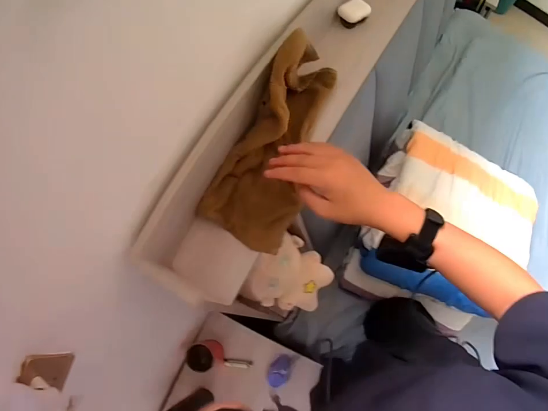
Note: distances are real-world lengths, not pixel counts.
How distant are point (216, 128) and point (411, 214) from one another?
0.863 feet

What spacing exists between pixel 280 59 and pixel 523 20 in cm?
207.8

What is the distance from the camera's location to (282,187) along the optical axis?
50.6 centimetres

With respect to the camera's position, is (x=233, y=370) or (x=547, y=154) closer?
(x=233, y=370)

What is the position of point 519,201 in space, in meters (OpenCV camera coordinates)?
(0.599, -0.020, 0.719)

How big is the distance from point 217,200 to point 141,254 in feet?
0.430

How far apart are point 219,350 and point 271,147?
0.591 meters

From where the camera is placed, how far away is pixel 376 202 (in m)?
0.385

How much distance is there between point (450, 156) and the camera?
751 mm

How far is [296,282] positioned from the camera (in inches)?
25.84

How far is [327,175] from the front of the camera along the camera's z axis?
39.7 cm

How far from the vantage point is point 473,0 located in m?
1.215

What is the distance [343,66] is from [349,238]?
462 millimetres

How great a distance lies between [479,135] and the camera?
1.020m

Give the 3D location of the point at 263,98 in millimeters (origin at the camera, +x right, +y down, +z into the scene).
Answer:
(-17, -158, 507)

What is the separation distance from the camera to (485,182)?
73.5cm

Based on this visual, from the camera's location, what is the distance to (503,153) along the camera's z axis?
1.001 meters

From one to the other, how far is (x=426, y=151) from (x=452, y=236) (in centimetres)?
43.1

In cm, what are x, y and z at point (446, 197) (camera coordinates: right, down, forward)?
(37.5, -2.2, 71.4)
